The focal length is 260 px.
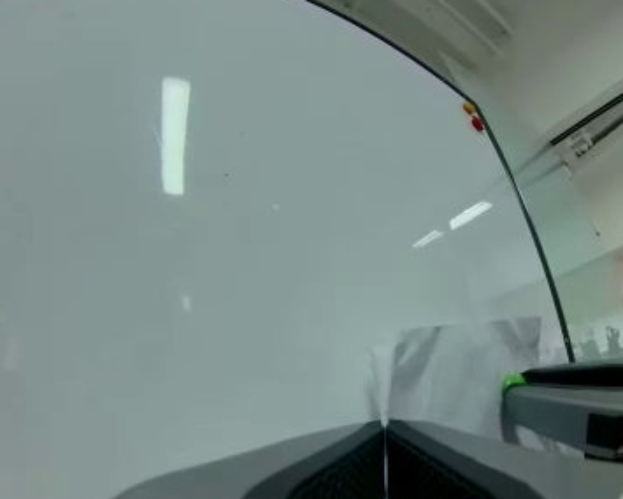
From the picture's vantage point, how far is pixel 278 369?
103mm

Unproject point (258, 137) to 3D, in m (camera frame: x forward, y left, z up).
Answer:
(0.160, 0.033, 0.066)

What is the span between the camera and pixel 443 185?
0.226 metres

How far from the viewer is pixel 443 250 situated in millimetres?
180

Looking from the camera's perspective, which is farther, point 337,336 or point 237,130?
point 237,130

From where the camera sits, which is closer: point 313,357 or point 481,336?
point 313,357

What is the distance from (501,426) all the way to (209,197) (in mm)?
221

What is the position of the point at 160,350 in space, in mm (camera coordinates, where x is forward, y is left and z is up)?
(92, 57, -34)

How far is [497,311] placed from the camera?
17.6cm

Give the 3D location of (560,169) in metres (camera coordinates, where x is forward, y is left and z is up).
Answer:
(0.859, -1.078, 0.425)

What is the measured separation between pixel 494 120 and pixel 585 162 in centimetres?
301.7

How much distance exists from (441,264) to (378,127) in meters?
0.134

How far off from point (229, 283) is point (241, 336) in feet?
0.075

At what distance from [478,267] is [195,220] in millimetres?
202

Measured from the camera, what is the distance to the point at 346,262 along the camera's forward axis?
14.1 centimetres

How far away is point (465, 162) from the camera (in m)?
0.281

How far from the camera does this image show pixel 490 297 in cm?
18.0

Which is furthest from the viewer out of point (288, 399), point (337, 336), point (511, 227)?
point (511, 227)

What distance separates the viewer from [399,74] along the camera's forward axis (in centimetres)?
32.0

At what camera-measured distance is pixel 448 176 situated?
239 mm

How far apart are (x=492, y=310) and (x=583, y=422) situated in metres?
0.111

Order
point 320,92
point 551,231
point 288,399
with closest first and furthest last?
point 288,399
point 320,92
point 551,231

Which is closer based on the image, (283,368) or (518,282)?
(283,368)
